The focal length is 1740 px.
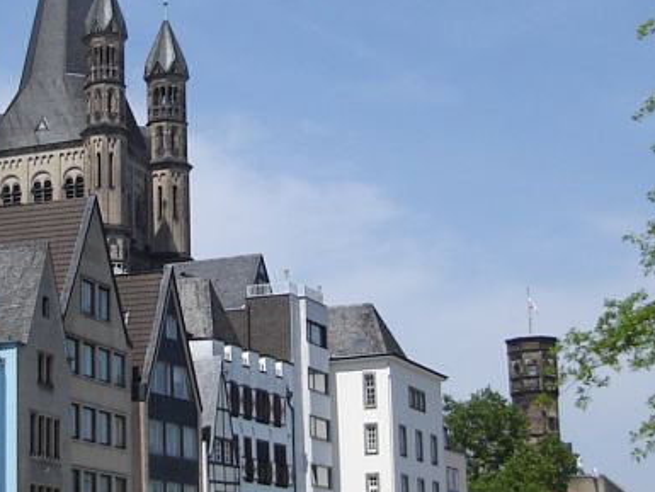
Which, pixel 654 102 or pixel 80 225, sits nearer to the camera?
pixel 654 102

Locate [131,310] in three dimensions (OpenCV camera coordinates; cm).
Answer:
(-871, 288, 7738)

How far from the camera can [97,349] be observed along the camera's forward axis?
70.9 metres

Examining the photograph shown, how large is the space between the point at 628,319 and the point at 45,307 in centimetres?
4095

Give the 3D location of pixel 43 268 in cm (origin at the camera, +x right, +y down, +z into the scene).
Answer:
(-1071, 83, 6541)

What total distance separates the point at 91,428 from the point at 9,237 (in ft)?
39.0

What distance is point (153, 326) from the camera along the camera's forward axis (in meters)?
76.2

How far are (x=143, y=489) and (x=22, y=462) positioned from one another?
11390 mm

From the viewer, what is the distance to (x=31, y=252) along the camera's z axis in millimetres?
66085

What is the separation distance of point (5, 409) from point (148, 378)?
12.6 m

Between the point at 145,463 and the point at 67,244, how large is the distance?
10096mm

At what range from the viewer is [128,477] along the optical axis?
7297 cm

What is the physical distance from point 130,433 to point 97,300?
616 cm

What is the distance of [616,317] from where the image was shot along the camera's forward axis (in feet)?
91.9

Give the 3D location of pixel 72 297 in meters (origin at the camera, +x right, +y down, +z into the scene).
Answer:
(-10.13, 2.03, 68.91)

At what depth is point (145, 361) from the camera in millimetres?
75056

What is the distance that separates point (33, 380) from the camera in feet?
211

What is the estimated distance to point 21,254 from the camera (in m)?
66.3

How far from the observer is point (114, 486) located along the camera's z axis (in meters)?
71.6

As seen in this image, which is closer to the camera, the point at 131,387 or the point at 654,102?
the point at 654,102

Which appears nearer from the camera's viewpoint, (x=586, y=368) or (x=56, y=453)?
(x=586, y=368)
